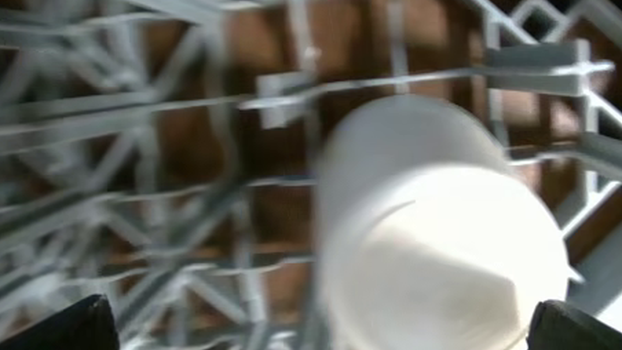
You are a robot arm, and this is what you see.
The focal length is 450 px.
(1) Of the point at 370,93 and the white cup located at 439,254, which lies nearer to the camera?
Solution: The white cup located at 439,254.
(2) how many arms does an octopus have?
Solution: eight arms
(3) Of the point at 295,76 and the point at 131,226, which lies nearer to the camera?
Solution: The point at 295,76.
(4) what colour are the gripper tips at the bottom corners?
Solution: they're black.
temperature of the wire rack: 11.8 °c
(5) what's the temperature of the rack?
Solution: the rack is at 11.8 °c.
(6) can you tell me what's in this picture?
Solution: a white, rounded cup-like item sits in a grey wire rack, with dark gripper tips showing at the bottom corners.
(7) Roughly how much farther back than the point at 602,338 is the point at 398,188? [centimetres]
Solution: About 3.8 cm.
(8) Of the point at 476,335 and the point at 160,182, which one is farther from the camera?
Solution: The point at 160,182.
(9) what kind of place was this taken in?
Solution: inside a dishwasher rack, it seems
